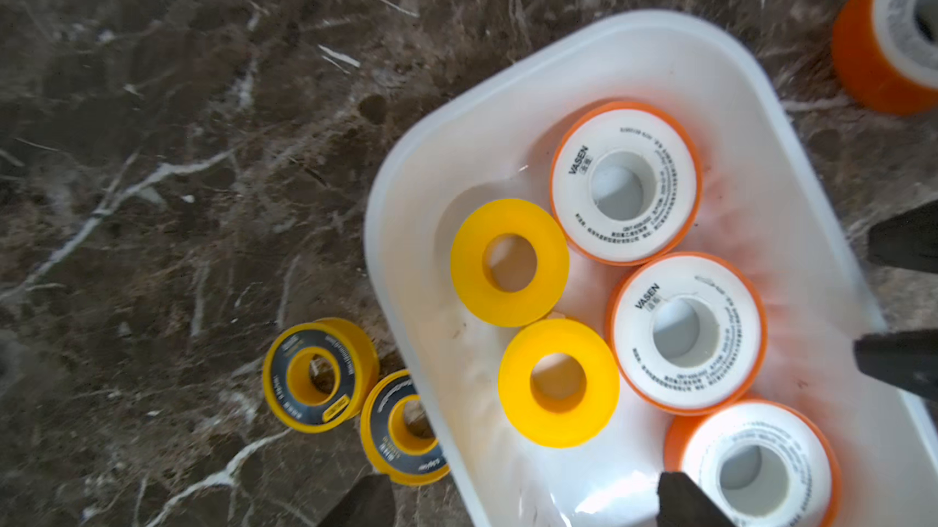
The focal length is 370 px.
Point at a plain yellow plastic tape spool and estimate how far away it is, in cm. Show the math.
Pixel: (502, 219)
Edge pixels: (450, 262), (569, 262)
Size in pixels = 569 - 450 = 119 px
Real size: about 5.7 cm
Depth = focal length * real size / size in pixels = 370 * 5.7 / 119 = 17.7 cm
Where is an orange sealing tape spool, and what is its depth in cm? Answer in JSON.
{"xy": [785, 475], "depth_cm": 17.2}
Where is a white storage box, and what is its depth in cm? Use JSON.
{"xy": [561, 507], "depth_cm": 20.1}
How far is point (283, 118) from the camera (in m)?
0.215
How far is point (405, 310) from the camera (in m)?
0.144
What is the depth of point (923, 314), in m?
0.192
